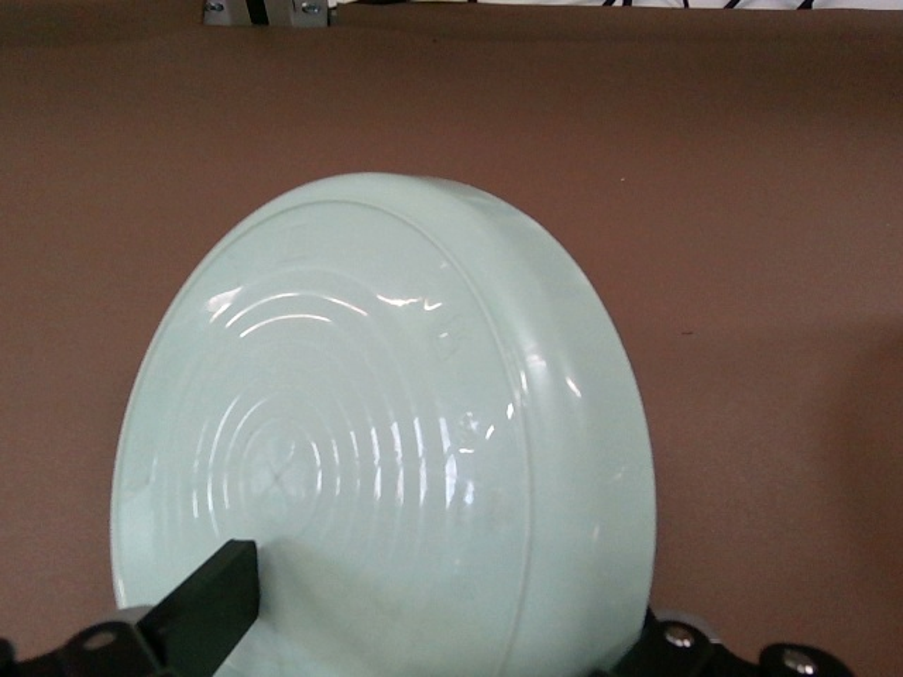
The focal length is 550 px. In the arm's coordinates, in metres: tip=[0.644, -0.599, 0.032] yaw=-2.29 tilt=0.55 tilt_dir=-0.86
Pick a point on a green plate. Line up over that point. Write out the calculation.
Green plate: pixel (395, 422)
Going straight down, the gripper lands at: (421, 551)
Offset right in the picture ≈ -0.008 m
Offset up in the picture ≈ 0.022 m
Picture right, in the arm's axes = (cos(yaw), sin(yaw)) = (cos(-2.29), sin(-2.29)) = (-0.659, -0.752)
Picture up, in the arm's axes = (-sin(yaw), cos(yaw)) = (0.752, -0.659)
Move = offset right × picture right + offset up × picture up = -0.008 × (-0.659, -0.752) + 0.022 × (0.752, -0.659) = (0.022, -0.008) m
Goal = tip + move = (0.644, -0.599) + (0.022, -0.008) = (0.666, -0.607) m
Length of the move = √(0.022² + (-0.008)²) = 0.023 m
Lined up already (within 0.02 m)? 0.023 ≥ 0.02, so no
